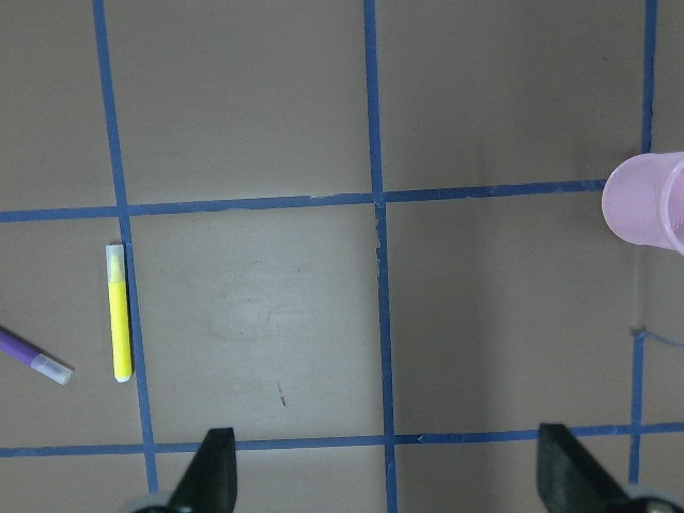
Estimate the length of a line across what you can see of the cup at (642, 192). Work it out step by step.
True size: about 8.0 cm
Edge pixels: (642, 154), (642, 245)
Apparent size = 245 - 154 = 91 px
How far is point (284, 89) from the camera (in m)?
0.45
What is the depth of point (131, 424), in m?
0.49
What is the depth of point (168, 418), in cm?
49.3
